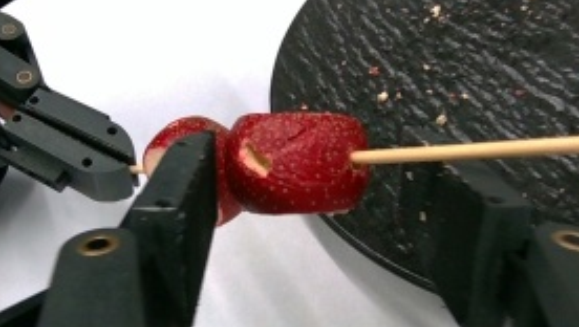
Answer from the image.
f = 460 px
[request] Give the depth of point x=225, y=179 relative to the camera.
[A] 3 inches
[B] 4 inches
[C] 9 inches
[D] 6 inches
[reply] [B] 4 inches
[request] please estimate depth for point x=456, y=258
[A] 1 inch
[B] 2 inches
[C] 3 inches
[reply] [C] 3 inches
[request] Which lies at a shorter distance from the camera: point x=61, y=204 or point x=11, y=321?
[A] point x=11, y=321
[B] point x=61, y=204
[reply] [A] point x=11, y=321
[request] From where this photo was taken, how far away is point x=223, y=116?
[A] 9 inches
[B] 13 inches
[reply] [A] 9 inches
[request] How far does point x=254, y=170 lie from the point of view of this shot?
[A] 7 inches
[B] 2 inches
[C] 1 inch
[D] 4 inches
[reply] [D] 4 inches
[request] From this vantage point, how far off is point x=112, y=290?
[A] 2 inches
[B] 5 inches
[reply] [A] 2 inches
